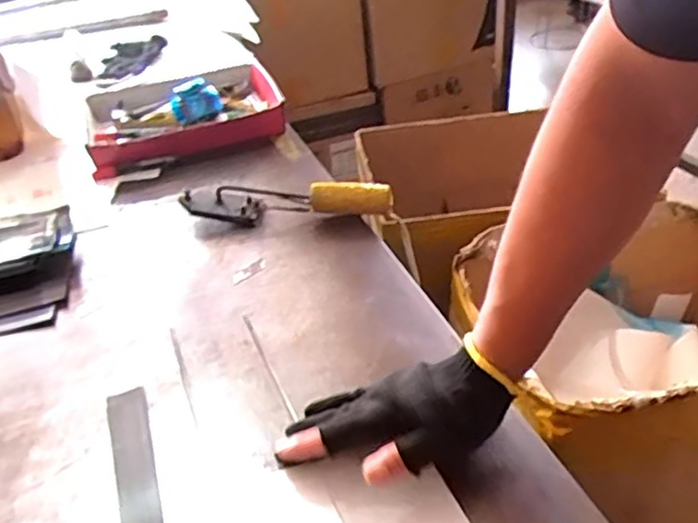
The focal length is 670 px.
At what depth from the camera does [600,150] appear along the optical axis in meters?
0.416

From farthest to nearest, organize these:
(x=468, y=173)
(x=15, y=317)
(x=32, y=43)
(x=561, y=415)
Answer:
(x=32, y=43), (x=468, y=173), (x=561, y=415), (x=15, y=317)

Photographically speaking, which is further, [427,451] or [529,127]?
[529,127]

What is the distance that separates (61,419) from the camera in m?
0.606

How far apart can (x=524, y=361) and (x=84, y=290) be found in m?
0.522

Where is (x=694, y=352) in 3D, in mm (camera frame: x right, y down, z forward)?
(641, 168, 1241)

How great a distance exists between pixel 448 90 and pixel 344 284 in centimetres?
201.7

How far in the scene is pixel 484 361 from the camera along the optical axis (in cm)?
49.6

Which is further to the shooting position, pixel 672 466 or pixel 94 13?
pixel 94 13

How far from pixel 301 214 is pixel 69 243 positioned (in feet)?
0.973

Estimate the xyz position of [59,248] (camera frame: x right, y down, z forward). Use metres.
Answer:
(-0.364, -0.017, 0.833)

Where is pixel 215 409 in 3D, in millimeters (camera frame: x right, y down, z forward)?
(-123, 136, 610)

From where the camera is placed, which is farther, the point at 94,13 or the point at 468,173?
the point at 94,13

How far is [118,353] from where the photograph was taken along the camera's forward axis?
670mm

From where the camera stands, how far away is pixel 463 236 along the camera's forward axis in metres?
1.287

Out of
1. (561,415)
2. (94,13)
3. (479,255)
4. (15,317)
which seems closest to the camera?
(15,317)

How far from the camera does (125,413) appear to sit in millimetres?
612

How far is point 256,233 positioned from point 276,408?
1.059 feet

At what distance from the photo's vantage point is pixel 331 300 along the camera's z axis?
71.7 centimetres

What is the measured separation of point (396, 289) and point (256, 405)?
0.218 meters

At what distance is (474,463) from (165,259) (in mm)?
460

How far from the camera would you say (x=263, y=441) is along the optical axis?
570 mm

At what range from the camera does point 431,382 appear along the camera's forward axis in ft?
1.662
